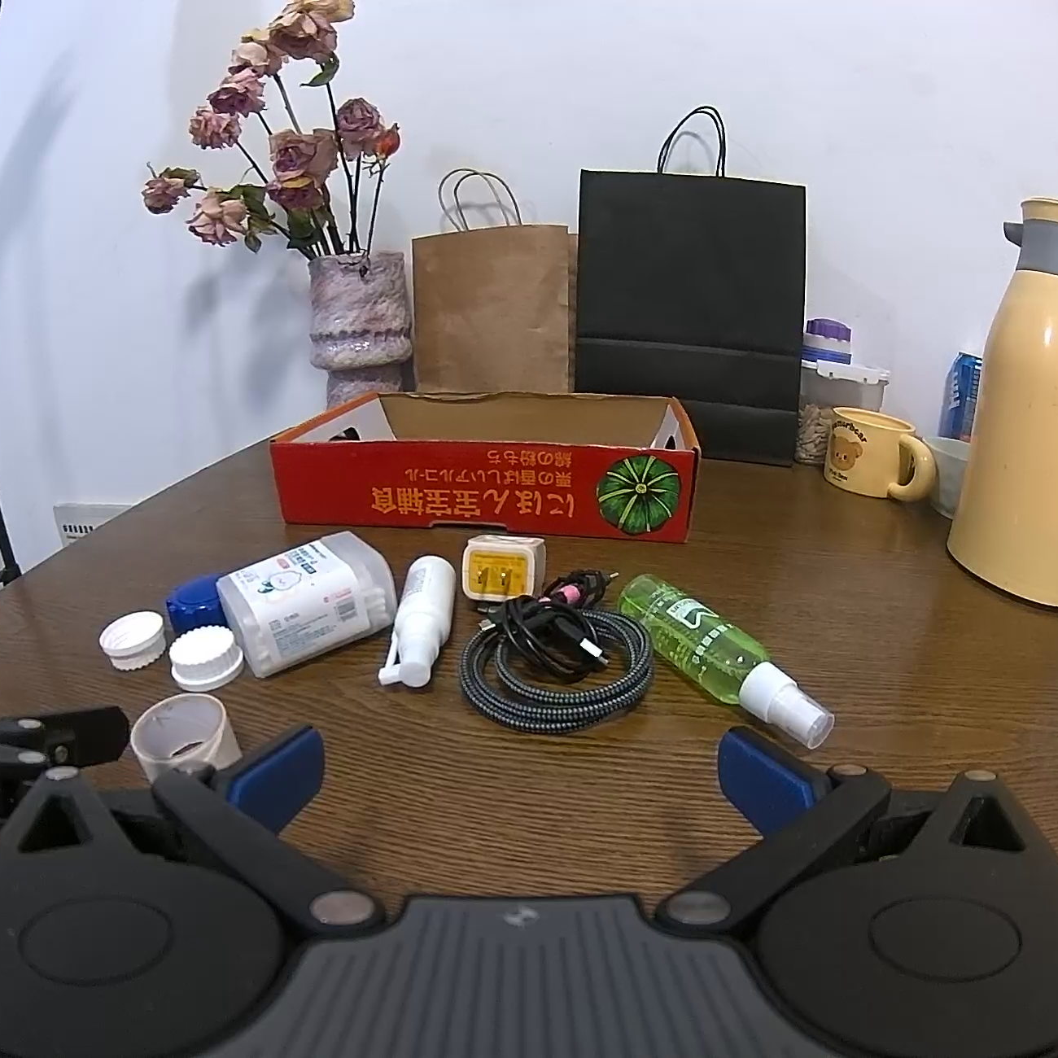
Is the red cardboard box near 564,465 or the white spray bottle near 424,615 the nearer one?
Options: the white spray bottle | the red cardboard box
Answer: the white spray bottle
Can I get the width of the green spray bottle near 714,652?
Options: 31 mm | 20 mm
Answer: 31 mm
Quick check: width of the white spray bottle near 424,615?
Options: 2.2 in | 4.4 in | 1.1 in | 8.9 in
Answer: 1.1 in
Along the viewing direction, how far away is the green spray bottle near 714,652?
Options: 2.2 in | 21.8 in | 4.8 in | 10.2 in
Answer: 10.2 in
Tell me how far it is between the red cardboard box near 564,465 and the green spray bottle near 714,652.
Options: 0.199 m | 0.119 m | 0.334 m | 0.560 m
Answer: 0.199 m
